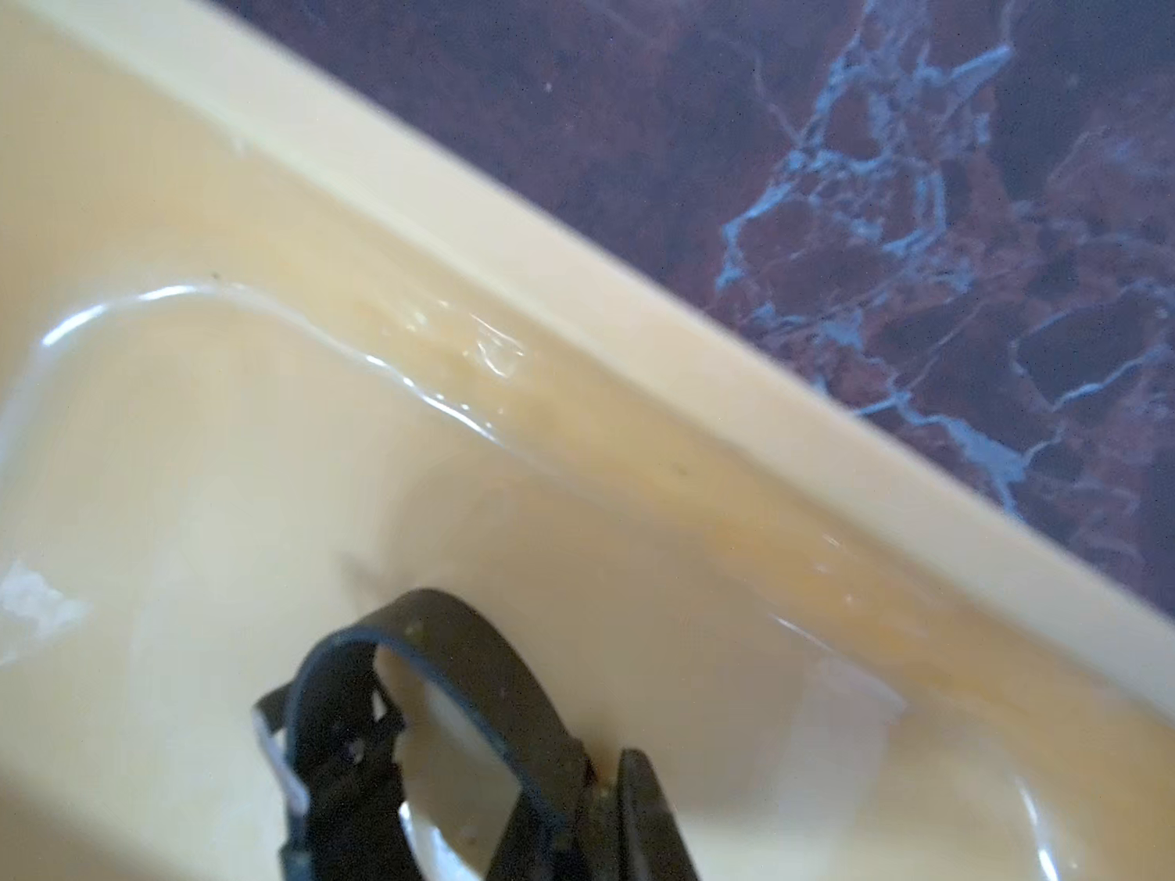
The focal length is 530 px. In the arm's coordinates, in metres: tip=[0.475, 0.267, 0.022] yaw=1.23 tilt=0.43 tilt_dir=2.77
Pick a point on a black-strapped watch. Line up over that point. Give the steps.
Black-strapped watch: at (590, 871)
Where the gripper would land: (589, 774)
Offset right in the image ≈ 0.001 m
Offset up in the image ≈ -0.002 m
Image right, in the arm's axes = (cos(yaw), sin(yaw)) = (cos(1.23), sin(1.23)) = (0.334, 0.942)
Image up, in the arm's axes = (-sin(yaw), cos(yaw)) = (-0.942, 0.334)
Move = offset right × image right + offset up × image up = 0.001 × (0.334, 0.942) + (-0.002) × (-0.942, 0.334) = (0.002, 0.000) m
Goal = tip + move = (0.475, 0.267) + (0.002, 0.000) = (0.477, 0.267) m
Distance to move = √(0.002² + 0.000²) = 0.002 m
Lined up already (within 0.02 m)? 0.002 < 0.02, so yes
